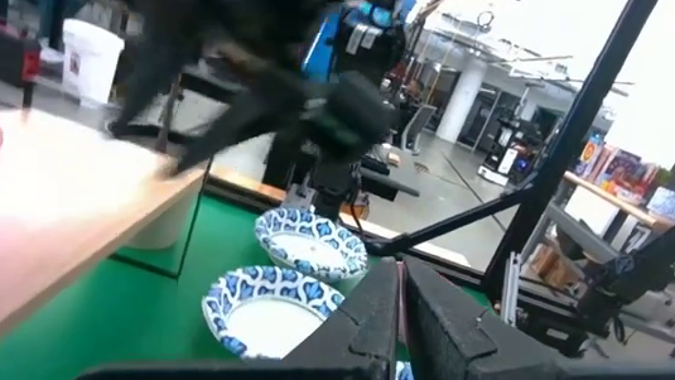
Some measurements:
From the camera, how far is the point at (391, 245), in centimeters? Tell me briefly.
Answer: The point at (391, 245) has a depth from the camera of 78.0 cm.
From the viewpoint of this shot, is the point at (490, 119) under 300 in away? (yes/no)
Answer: yes
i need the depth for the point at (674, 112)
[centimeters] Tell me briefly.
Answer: The point at (674, 112) is at a depth of 347.8 cm.
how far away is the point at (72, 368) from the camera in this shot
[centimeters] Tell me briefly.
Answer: Relative to the camera, the point at (72, 368) sits at a depth of 35.4 cm.
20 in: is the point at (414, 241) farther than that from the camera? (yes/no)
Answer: yes
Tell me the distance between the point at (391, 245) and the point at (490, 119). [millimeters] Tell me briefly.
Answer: The estimated distance from the point at (490, 119) to the point at (391, 245) is 4385 mm.
